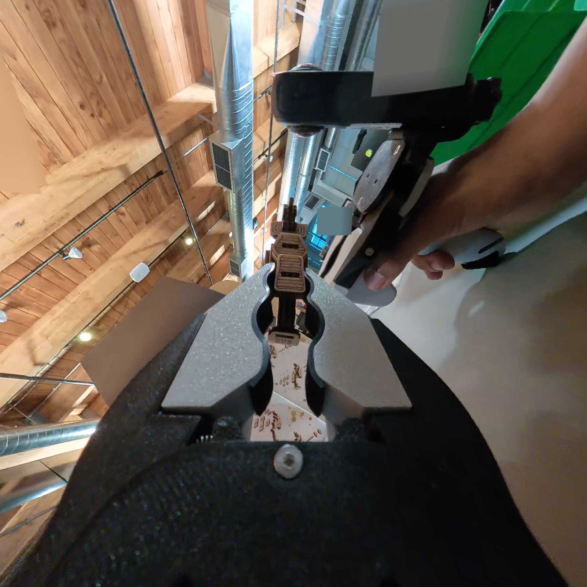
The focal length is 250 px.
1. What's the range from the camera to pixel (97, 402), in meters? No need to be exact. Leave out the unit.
4.7
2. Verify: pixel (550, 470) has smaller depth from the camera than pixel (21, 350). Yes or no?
yes
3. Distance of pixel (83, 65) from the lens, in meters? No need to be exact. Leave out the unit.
2.0
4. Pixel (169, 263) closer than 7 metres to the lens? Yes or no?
yes
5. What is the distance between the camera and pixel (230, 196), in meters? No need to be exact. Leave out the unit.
3.8
